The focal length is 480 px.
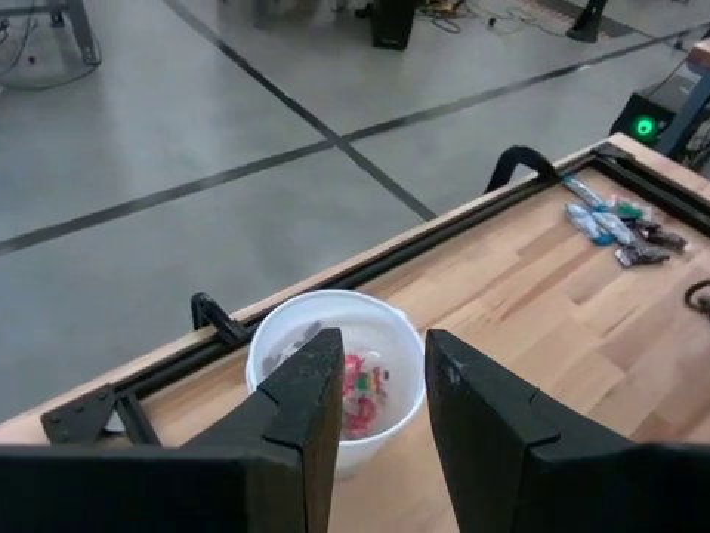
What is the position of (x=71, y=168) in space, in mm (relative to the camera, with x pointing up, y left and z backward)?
(426, 1227, -2034)

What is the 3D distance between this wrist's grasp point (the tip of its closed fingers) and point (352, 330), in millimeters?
357

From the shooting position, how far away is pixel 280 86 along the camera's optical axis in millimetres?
2827

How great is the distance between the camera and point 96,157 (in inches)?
82.98

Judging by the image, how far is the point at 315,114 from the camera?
8.687 ft

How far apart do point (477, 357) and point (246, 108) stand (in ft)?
8.951

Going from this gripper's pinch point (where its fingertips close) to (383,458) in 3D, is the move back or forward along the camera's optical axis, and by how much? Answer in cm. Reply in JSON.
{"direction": "forward", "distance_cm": 34.7}

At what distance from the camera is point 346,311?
0.452 metres

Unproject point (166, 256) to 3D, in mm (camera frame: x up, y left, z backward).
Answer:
(36, 698, -1752)

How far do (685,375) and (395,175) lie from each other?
6.118 ft

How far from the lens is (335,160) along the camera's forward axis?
2355 mm

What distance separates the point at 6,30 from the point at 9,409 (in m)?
2.543

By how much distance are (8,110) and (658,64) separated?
15.268ft

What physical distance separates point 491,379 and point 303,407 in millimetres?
32

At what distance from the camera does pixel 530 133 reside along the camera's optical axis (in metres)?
2.826

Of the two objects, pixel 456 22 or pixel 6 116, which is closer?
pixel 6 116

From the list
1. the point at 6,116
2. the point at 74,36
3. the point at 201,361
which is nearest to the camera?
the point at 201,361

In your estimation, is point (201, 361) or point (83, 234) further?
point (83, 234)

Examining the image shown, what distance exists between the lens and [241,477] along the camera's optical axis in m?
0.034

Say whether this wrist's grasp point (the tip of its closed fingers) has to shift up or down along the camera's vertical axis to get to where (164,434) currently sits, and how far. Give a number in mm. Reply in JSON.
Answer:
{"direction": "down", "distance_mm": 136}

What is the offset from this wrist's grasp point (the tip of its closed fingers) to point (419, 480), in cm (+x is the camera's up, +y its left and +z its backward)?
(-18.0, -5.2, -33.6)

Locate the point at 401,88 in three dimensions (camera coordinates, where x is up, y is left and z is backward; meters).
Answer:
(1.123, -0.291, -3.026)

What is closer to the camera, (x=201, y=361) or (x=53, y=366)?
(x=201, y=361)

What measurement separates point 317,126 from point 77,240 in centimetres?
133.1

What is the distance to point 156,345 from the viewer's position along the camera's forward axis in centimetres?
147.7

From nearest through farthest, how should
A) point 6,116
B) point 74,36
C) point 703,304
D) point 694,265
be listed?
point 703,304 → point 694,265 → point 6,116 → point 74,36

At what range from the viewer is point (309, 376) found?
7.9 centimetres
